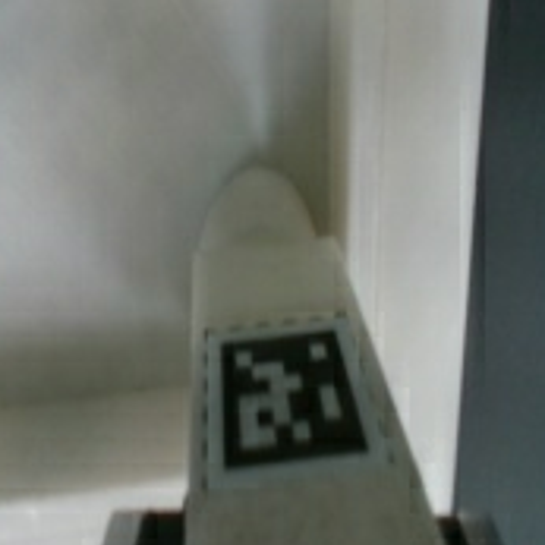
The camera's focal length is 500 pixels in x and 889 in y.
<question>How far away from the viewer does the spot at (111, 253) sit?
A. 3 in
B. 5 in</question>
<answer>B</answer>
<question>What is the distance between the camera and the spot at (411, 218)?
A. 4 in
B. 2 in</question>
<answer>A</answer>
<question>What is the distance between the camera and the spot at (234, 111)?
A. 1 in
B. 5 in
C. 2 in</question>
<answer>B</answer>
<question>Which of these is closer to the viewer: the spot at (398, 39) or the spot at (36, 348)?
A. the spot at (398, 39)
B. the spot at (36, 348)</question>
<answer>A</answer>
